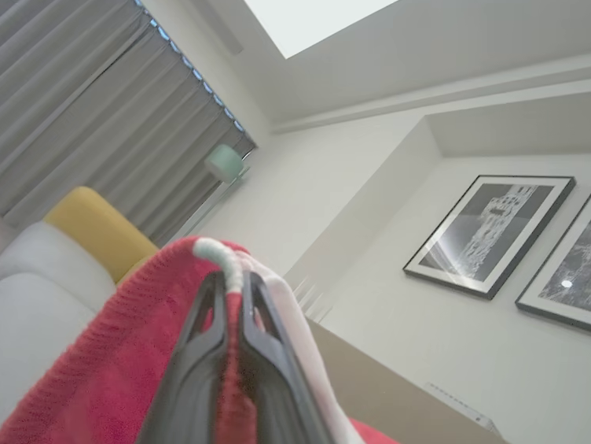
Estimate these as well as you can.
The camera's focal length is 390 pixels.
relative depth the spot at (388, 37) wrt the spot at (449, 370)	1.01 meters
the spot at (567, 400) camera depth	1.09 meters
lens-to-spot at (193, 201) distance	3.58 meters
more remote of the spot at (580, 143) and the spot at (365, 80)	the spot at (365, 80)
